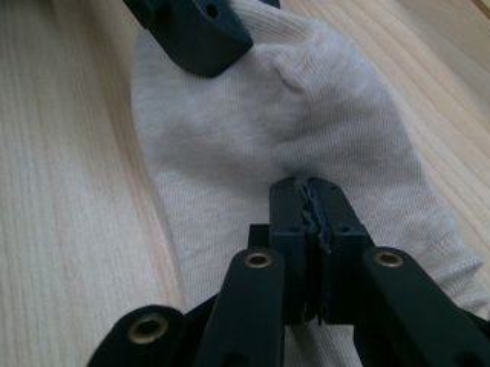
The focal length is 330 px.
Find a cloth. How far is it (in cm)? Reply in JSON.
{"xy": [293, 116], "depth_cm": 8.7}
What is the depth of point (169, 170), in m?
0.103
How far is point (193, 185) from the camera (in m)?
0.102
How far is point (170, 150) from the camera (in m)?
0.101
